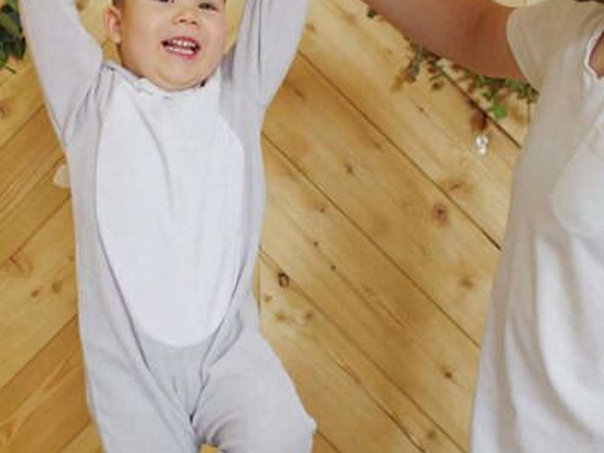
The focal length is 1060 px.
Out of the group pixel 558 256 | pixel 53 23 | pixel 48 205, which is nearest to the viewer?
pixel 558 256

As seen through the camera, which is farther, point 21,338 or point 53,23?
point 21,338

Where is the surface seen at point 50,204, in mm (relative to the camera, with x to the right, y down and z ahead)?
(-574, -49, 2370)

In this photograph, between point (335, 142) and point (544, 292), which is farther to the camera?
point (335, 142)

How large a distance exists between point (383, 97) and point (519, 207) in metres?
1.00

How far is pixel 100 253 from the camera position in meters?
1.67

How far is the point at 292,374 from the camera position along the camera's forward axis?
2.44 metres

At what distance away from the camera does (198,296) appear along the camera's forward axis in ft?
5.54

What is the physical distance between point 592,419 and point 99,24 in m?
1.45

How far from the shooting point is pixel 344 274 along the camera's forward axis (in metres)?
2.46

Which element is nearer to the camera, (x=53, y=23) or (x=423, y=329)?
(x=53, y=23)

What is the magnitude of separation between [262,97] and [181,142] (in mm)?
181

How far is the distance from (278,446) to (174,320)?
249mm

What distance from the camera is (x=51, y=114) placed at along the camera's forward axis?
1.75m

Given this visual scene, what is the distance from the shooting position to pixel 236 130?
177cm

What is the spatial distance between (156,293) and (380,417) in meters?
0.96

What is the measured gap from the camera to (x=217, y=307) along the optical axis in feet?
5.62

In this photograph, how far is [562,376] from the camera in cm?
137

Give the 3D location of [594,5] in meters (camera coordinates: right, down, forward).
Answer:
(0.40, -0.31, 1.55)

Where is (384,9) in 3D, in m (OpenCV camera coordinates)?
(0.14, -0.38, 1.91)

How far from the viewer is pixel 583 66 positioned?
1.44m

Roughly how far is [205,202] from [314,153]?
755mm

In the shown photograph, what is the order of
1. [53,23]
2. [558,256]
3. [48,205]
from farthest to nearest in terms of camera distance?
[48,205], [53,23], [558,256]
